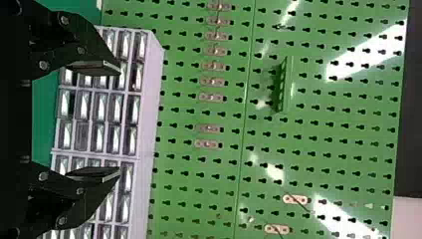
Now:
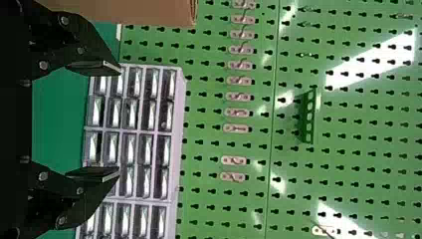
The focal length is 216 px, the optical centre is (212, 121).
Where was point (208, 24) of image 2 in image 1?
out of view
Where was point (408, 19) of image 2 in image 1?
out of view
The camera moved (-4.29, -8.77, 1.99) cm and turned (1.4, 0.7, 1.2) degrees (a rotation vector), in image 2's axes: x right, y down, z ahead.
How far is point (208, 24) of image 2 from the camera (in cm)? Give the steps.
Match in image 1: out of view, so can't triangulate
Depth by eye: about 77.0 cm
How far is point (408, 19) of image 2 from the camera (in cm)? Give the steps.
Match in image 1: out of view, so can't triangulate
Depth by eye: about 76.8 cm
